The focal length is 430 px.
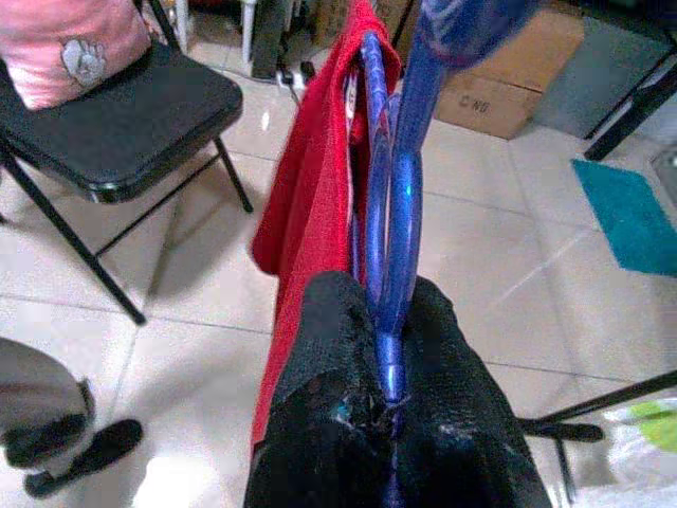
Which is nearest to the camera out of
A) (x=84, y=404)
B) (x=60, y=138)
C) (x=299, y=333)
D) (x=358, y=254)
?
(x=299, y=333)

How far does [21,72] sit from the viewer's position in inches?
27.34

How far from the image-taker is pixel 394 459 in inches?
2.41

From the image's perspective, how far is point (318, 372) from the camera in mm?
62

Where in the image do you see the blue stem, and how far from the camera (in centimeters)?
(401, 212), 6.8 centimeters

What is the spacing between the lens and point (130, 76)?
0.813m

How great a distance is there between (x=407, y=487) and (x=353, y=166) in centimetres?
9.4

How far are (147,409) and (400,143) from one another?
2.976 feet

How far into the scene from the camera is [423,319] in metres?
0.074

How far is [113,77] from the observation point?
2.636ft

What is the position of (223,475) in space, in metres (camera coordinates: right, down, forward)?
(-0.214, 0.417, 0.782)

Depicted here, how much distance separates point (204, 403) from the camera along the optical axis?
0.848 metres

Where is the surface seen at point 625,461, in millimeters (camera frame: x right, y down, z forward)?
(469, 351, 703)

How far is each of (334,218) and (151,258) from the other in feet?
3.270

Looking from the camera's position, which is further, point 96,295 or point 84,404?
point 96,295

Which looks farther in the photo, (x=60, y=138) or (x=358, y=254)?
(x=60, y=138)

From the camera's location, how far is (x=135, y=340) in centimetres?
89.0
